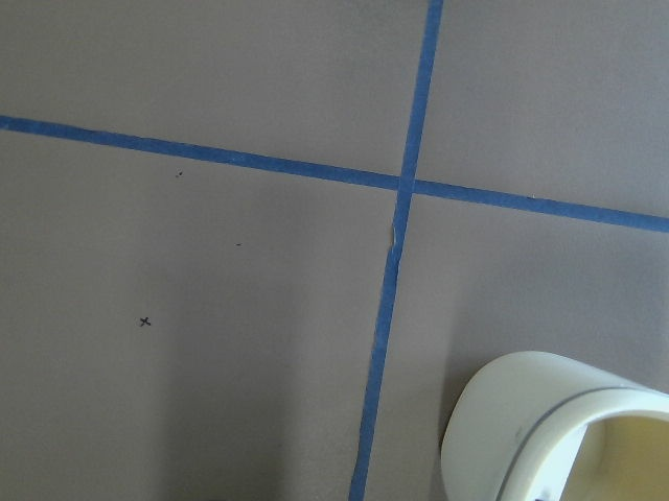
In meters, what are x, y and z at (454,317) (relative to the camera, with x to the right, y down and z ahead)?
(0.084, 0.049, 0.343)

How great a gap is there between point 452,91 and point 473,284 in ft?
0.453

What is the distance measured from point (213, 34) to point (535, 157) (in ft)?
0.805

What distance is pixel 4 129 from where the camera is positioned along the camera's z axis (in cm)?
34.7

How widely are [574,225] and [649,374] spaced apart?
118 mm

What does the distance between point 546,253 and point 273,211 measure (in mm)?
196

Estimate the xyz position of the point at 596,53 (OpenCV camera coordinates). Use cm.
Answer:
(18.5, -13.9, 34.3)

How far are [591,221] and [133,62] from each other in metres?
0.346

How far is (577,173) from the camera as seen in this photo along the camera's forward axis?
342 millimetres

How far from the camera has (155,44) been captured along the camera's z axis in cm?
34.6

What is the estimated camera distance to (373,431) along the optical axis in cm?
34.3

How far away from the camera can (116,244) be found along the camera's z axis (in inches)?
13.60

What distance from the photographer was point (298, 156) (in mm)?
344

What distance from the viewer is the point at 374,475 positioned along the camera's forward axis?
1.123ft

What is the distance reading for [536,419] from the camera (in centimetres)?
22.2

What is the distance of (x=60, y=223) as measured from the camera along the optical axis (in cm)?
34.6

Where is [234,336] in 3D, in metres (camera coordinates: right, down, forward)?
(-0.072, 0.063, 0.344)

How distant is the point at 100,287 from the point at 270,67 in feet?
0.652
